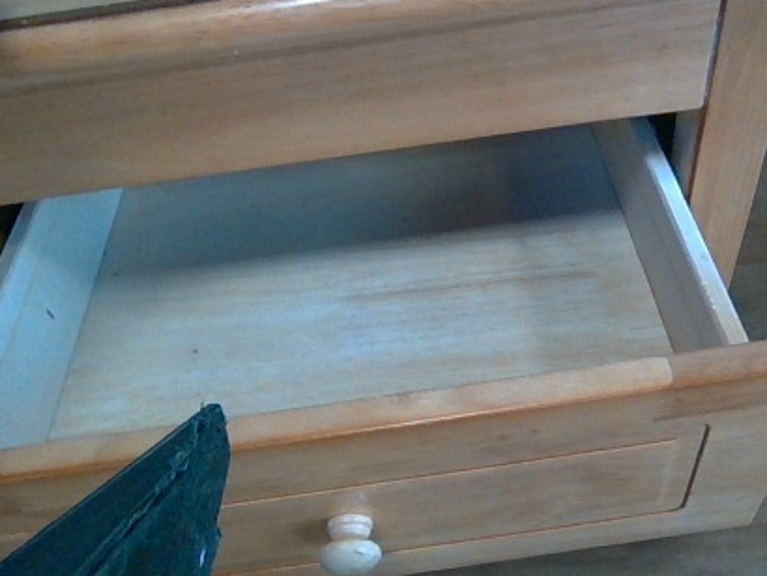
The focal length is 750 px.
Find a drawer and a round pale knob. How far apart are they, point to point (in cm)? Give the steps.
Drawer: at (476, 345), depth ~ 41.0 cm
Round pale knob: at (350, 556), depth ~ 29.3 cm
Difference in the image plane ~ 8.7 cm
Depth difference = 41.0 - 29.3 = 11.7 cm
Total distance = sqrt(difference in the image plane**2 + depth difference**2) = sqrt(8.7**2 + 11.7**2) = 14.6 cm
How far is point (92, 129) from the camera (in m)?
0.322
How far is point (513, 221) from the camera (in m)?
0.467
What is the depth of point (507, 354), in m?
0.403
